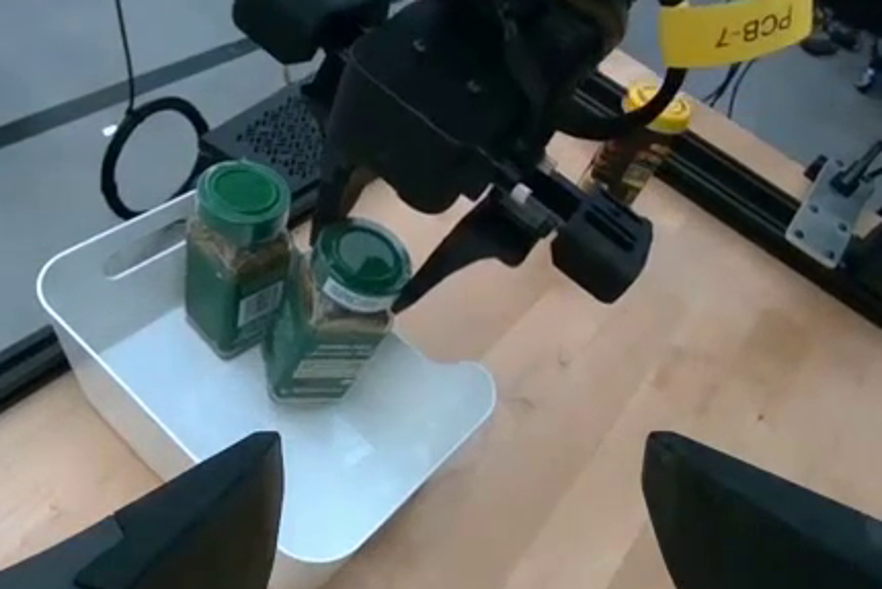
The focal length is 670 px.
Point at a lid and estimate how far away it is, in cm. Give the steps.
Position in the image: (241, 185)
Endpoints: (198, 188), (288, 211)
Span in pixels = √((288 - 198)² + (211 - 188)²) = 93 px
Actual span ≈ 4.3 cm
Distance = focal length · actual span / span in pixels = 670 · 4.3 / 93 = 31.0 cm
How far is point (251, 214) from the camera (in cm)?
31.3
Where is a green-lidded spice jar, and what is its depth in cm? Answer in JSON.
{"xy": [236, 259], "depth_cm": 32.5}
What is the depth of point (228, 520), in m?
0.08
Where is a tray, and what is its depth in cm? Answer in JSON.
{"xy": [181, 401], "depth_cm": 36.6}
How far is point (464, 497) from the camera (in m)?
0.38
